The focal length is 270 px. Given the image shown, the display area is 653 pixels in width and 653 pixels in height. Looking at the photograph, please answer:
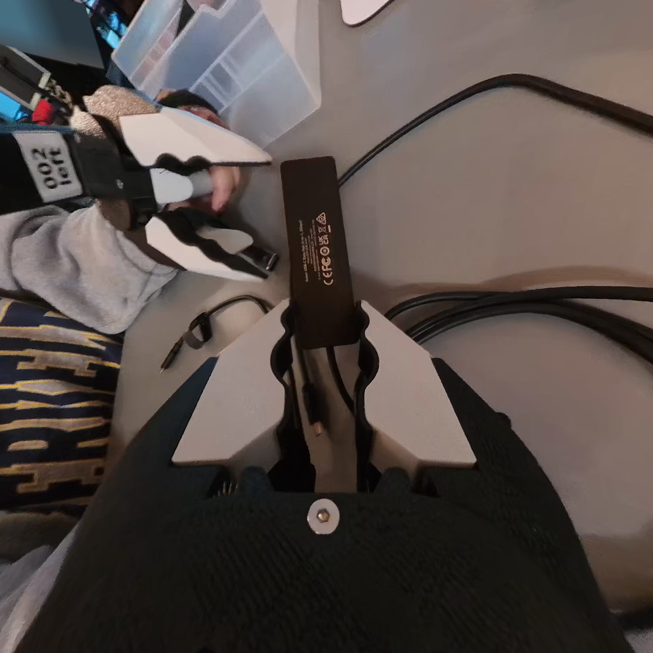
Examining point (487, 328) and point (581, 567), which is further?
point (487, 328)

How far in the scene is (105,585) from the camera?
43 millimetres

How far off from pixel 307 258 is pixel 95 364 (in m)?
0.393

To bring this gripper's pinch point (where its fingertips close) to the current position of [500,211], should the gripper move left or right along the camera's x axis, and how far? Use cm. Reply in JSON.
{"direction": "right", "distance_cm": 9.1}

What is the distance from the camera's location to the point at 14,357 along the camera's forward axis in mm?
318

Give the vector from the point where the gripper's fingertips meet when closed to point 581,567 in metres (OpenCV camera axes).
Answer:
(0.044, 0.055, -0.106)

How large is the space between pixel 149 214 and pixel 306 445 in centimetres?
20.0

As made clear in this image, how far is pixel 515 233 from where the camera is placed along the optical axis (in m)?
0.137

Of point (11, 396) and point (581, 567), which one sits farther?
point (11, 396)

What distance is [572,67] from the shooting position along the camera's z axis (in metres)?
0.141

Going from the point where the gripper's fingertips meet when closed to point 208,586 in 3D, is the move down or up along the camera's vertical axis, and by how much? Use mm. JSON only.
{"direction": "down", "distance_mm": 53}

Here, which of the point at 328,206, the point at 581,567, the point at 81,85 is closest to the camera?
the point at 581,567

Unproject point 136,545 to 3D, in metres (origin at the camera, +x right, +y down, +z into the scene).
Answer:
(-0.034, 0.040, 0.050)

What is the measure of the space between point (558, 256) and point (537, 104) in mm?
90

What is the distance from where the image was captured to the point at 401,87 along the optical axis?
8.02 inches

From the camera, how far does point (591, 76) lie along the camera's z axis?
13.6cm

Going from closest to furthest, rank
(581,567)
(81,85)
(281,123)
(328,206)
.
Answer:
1. (581,567)
2. (328,206)
3. (281,123)
4. (81,85)

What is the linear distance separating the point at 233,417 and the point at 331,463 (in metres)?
0.108

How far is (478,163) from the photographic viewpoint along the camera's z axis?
15.7 cm

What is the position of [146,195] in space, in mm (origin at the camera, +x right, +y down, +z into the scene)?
(-130, -94, 197)

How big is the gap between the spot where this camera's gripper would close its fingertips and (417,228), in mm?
75

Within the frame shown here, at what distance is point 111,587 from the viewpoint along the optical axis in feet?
0.138

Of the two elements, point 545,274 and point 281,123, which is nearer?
point 545,274

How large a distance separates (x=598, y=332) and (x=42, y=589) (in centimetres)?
42.3

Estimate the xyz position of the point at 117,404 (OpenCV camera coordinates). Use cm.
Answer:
(-25.1, 9.4, 33.0)

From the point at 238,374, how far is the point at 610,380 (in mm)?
139

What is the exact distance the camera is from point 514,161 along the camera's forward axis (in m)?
0.146
